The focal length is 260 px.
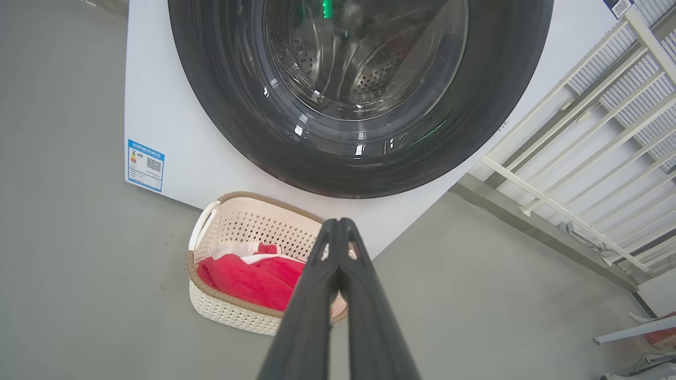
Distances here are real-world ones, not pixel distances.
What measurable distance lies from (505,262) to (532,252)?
1.379 ft

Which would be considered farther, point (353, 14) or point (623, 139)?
point (623, 139)

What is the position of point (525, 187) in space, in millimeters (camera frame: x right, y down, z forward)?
(1152, -106, 1580)

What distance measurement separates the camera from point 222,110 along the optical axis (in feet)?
1.34

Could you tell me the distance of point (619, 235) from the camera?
168.5 centimetres

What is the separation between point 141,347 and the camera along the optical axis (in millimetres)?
396

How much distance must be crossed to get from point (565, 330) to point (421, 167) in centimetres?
126.8

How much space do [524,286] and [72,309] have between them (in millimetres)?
1569

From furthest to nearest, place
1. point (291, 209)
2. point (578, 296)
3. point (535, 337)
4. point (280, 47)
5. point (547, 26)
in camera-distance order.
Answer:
point (578, 296) > point (535, 337) > point (291, 209) > point (280, 47) > point (547, 26)

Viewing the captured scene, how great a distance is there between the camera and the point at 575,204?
1598 mm

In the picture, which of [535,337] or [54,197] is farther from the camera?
[535,337]

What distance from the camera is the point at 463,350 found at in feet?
2.50

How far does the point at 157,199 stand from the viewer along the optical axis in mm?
587

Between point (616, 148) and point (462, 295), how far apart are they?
1.27m

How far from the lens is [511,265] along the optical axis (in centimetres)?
130.1

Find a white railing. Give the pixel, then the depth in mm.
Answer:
(580, 158), 1425 mm

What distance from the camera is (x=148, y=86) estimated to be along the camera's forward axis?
1.390 feet

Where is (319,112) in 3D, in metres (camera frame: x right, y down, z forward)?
(-0.038, -0.172, 0.483)
